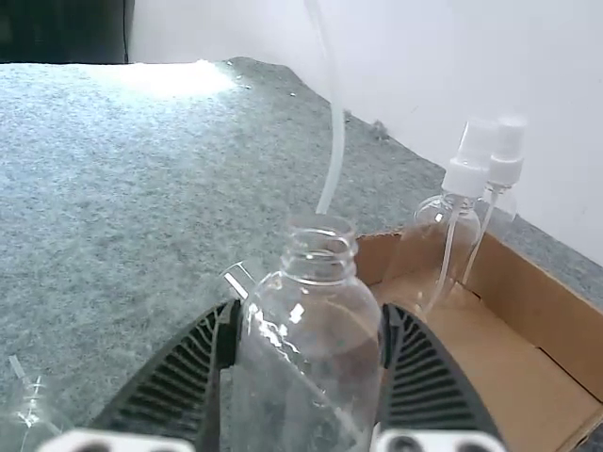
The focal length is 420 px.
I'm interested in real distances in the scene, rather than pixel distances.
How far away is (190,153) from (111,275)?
17.1 centimetres

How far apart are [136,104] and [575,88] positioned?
1.531ft

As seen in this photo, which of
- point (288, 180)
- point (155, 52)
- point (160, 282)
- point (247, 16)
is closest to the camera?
point (160, 282)

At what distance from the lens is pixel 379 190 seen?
0.497m

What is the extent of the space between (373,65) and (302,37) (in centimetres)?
16.1

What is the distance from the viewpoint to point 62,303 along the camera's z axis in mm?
249

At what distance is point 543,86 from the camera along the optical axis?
0.465m

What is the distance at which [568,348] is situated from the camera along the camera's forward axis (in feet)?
0.943

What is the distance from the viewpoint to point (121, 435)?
0.243 ft

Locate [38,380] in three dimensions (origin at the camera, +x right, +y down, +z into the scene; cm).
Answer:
(-13.4, 7.6, 21.0)

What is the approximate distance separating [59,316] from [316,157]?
311 mm

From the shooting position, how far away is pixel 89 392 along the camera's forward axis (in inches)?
8.24

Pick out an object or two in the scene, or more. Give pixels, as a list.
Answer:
- open bottle [319,255]

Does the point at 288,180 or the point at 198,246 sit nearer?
the point at 198,246

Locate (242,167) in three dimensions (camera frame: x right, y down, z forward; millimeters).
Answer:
(-65, -58, 410)

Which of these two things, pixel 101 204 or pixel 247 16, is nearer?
pixel 101 204

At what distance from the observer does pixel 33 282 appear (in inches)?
10.09

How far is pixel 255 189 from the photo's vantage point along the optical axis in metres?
0.384
